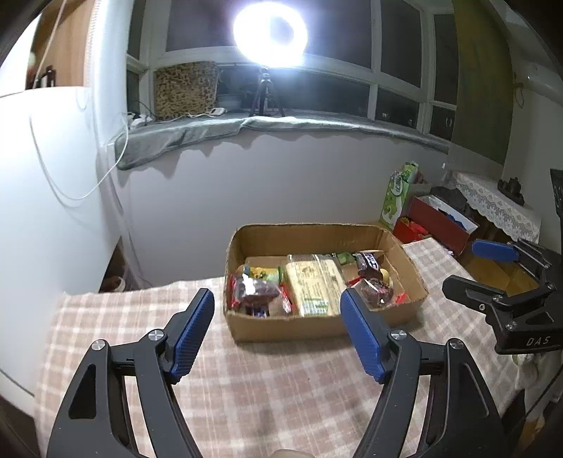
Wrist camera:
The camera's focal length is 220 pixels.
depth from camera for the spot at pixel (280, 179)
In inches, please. Close to 28.1 in.
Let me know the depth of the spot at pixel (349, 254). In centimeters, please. I'd estimate 36.9 cm.
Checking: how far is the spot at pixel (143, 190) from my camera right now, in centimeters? The spot at pixel (143, 190) sits about 58.4 cm away.
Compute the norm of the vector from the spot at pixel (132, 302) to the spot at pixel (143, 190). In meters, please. Roughly 0.445 m in a straight line.
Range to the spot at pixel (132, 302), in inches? The camera is 10.6 in from the spot at pixel (132, 302).
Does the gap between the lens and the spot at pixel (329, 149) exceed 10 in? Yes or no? yes
